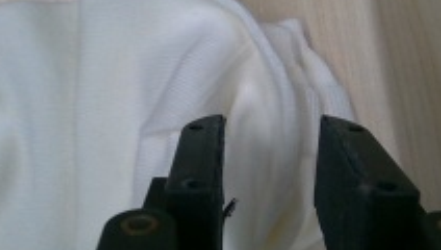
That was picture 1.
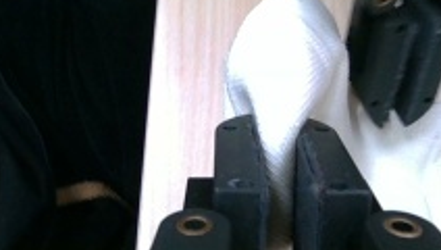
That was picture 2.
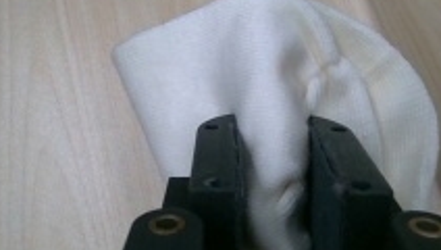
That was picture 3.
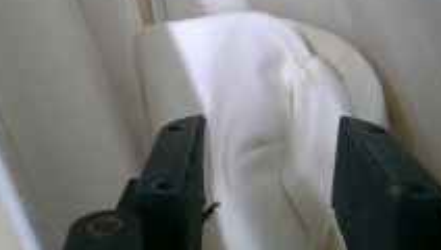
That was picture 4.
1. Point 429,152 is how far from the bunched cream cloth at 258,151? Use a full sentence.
The straight-line distance between the bunched cream cloth at 258,151 and point 429,152 is 0.049 metres.
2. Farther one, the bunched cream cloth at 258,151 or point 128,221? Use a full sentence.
Of the bunched cream cloth at 258,151 and point 128,221, the one farther from the camera is the bunched cream cloth at 258,151.
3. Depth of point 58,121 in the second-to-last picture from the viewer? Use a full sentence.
From the lens, point 58,121 in the second-to-last picture is about 0.179 metres away.
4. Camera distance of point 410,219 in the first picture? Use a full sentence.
The camera sees point 410,219 in the first picture at a depth of 0.073 metres.
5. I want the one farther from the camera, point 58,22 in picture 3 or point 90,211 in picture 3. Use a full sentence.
Checking point 58,22 in picture 3 against point 90,211 in picture 3, the farther from the camera turns out to be point 58,22 in picture 3.
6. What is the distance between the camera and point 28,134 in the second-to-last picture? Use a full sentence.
Seen from the camera, point 28,134 in the second-to-last picture lies at a depth of 0.179 metres.
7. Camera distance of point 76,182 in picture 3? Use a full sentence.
The camera's distance to point 76,182 in picture 3 comes out to 0.170 metres.
